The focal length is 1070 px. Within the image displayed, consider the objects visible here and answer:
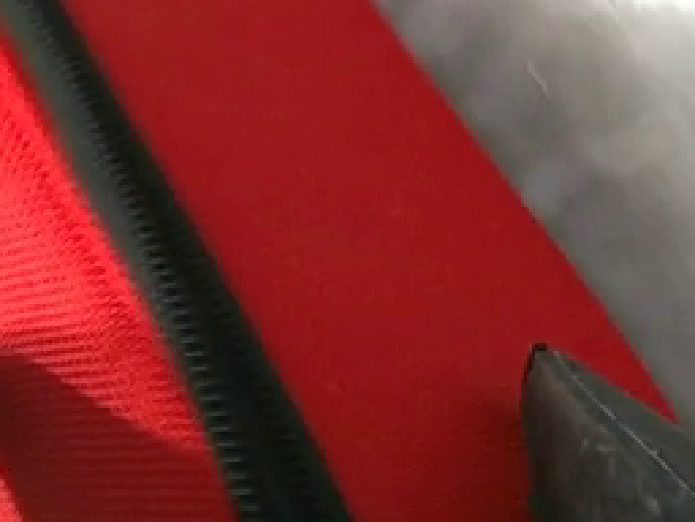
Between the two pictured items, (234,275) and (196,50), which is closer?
(234,275)

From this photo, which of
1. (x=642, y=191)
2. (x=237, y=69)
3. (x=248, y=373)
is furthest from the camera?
(x=642, y=191)

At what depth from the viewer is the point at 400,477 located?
0.419ft

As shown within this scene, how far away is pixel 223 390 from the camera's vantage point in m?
0.12

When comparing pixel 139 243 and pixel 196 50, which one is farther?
pixel 196 50

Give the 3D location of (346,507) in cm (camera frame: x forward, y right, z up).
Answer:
(11.9, 0.0, -2.7)

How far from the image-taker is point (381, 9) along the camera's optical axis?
0.23 meters

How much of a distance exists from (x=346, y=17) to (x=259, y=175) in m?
0.06

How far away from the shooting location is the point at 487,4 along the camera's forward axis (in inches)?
8.27

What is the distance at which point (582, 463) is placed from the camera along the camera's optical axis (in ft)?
0.40

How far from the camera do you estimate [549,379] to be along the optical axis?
0.14 metres

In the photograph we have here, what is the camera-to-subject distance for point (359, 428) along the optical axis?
0.421 feet

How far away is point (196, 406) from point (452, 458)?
0.04 metres

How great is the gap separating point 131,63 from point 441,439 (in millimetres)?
67

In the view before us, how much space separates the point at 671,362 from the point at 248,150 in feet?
0.29

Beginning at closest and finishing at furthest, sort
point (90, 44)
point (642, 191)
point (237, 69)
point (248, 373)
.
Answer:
point (248, 373), point (90, 44), point (237, 69), point (642, 191)

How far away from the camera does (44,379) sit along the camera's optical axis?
0.14 metres

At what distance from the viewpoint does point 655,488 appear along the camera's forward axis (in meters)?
0.10

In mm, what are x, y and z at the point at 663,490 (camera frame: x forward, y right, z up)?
(98, 28, -20)

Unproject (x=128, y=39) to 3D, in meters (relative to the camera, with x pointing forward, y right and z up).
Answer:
(0.153, -0.032, 0.032)

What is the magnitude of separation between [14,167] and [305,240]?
40 mm

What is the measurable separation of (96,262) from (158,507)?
0.03 meters

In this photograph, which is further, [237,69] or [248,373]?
[237,69]
